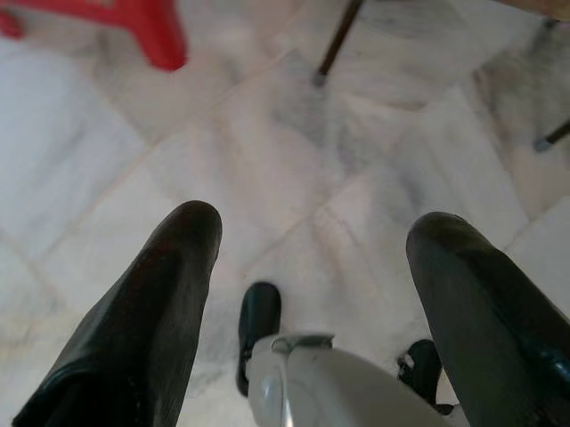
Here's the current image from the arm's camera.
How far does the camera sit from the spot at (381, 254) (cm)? 68.1 cm
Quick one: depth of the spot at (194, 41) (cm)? 68.5 cm
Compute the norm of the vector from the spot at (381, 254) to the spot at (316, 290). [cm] 14.1 cm
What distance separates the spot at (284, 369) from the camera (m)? 0.286 m
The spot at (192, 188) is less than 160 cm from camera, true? yes
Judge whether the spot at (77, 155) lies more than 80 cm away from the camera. no
